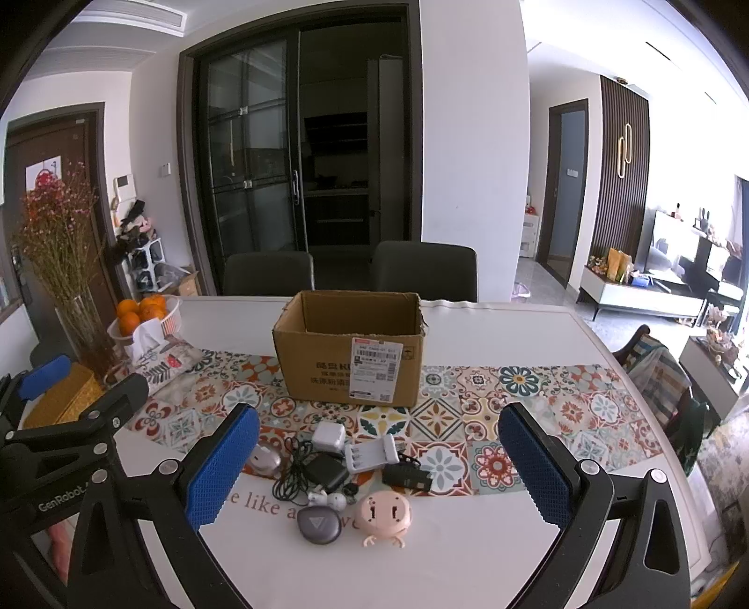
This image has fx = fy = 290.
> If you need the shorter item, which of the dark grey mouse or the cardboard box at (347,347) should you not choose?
The cardboard box.
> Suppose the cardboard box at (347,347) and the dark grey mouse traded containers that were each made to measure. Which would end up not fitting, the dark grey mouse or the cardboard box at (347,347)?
The cardboard box.
